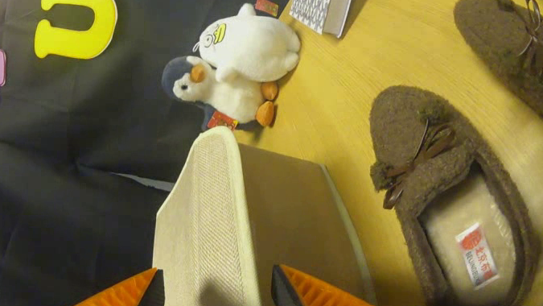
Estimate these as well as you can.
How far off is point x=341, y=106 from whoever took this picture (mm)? It's 362 mm away.
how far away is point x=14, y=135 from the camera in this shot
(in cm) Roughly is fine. Close to 72 cm.
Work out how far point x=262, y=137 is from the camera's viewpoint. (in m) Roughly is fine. Maybe 0.55 m.
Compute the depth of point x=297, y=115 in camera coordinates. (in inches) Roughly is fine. I'd say 18 in.
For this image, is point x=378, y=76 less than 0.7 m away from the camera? Yes
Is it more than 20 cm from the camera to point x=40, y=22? Yes
